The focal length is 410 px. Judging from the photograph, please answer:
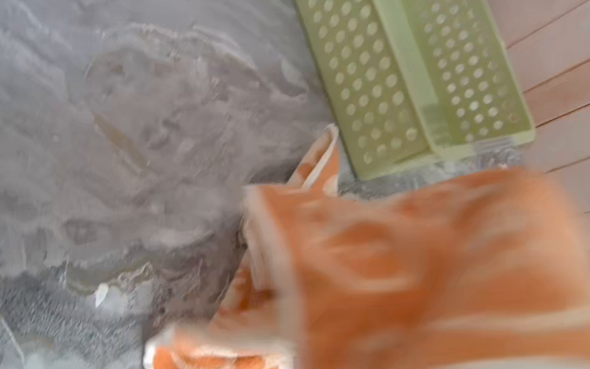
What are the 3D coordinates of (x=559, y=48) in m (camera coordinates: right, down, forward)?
(0.378, -0.181, 0.681)

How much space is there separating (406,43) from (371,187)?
214mm

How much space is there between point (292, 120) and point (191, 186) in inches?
4.93

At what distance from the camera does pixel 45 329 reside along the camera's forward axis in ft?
0.672

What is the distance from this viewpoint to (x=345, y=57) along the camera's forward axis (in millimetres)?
394

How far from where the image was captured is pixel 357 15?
0.377 metres

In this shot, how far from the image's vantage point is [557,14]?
0.682m

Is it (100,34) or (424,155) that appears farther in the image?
(424,155)

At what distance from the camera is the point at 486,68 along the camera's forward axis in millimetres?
506

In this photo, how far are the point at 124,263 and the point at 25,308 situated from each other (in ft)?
0.194

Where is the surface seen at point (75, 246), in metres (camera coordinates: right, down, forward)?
(-0.131, 0.035, 0.228)

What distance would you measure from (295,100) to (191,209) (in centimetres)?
15.4

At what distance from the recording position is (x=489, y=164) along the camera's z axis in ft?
1.927

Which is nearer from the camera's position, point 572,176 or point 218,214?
point 218,214

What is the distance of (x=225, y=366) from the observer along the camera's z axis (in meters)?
0.255

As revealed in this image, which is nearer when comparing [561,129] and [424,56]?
[424,56]

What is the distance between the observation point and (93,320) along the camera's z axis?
222 mm

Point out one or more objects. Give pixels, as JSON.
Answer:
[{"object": "orange towel", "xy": [425, 296]}, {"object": "light green perforated basket", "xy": [395, 27]}]
